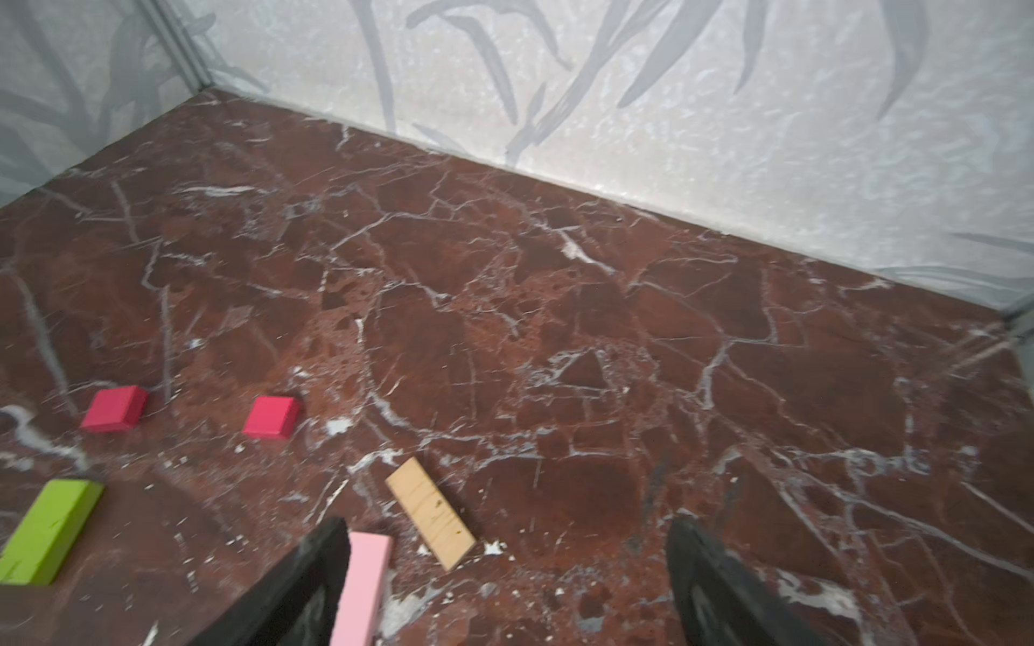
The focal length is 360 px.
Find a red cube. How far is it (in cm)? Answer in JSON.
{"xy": [116, 407], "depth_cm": 30.0}
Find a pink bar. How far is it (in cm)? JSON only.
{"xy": [371, 546], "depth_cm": 25.1}
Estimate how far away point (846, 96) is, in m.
0.34
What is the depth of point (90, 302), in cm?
37.6
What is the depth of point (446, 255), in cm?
41.5
